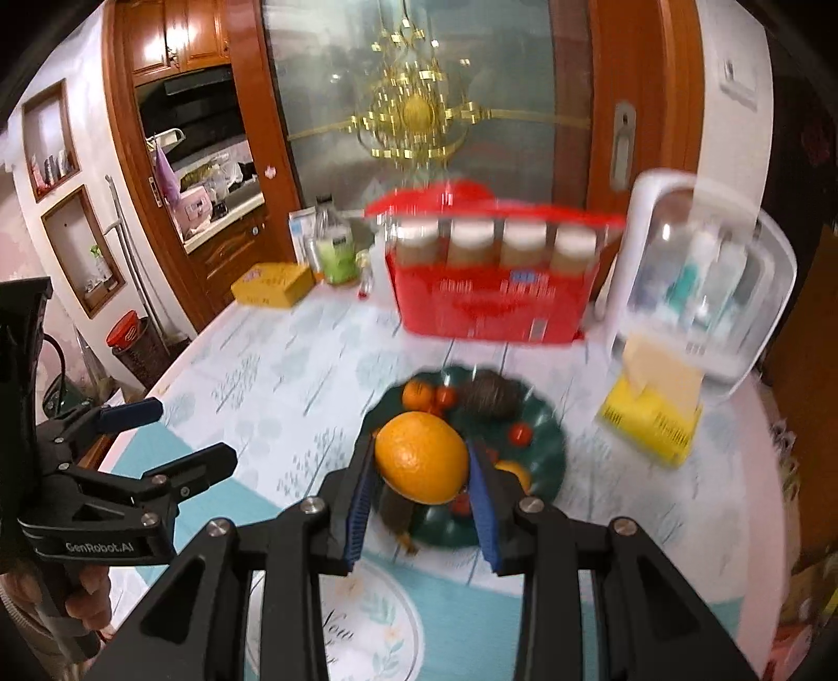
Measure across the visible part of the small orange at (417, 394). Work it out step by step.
True size: about 3.9 cm
Endpoints: (402, 393), (434, 397)
Apparent size = sqrt((434 - 402)^2 + (397 - 393)^2) = 32 px
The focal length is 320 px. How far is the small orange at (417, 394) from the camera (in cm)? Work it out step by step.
Distance from the camera = focal length * true size / apparent size = 320 * 3.9 / 32 = 39.0 cm
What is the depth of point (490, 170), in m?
0.489
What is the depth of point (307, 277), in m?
0.639
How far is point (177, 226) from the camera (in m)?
1.021
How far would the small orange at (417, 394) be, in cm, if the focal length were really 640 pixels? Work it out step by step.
Distance from the camera = focal length * true size / apparent size = 640 * 3.9 / 32 = 78.0 cm
